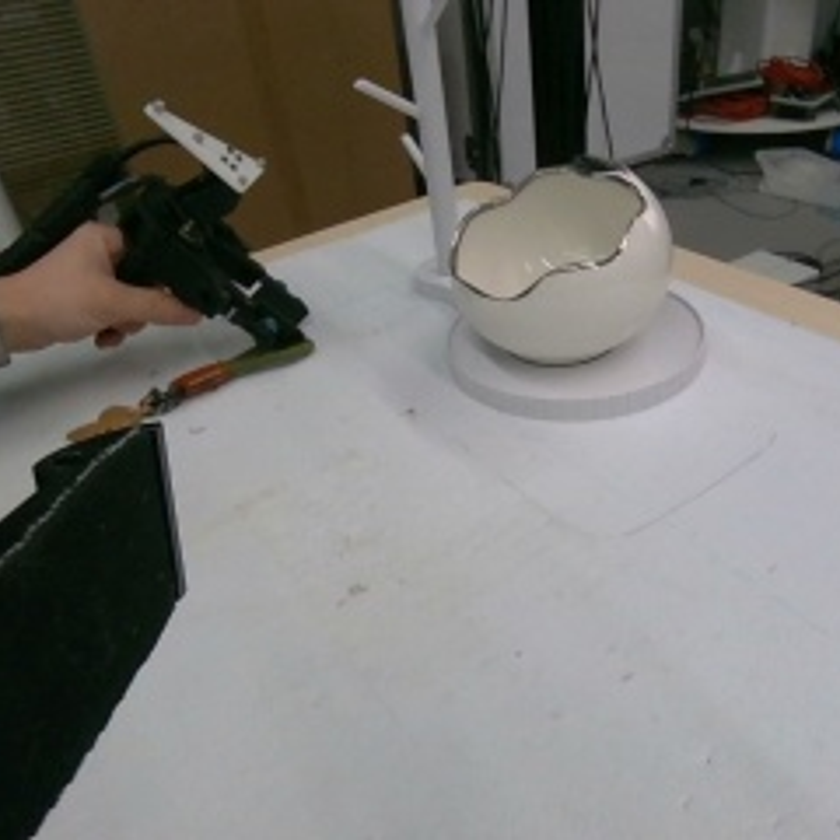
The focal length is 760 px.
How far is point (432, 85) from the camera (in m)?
0.522
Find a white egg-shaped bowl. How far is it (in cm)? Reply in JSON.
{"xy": [554, 292], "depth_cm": 41.0}
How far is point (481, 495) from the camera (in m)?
0.399
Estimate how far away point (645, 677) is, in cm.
29.8
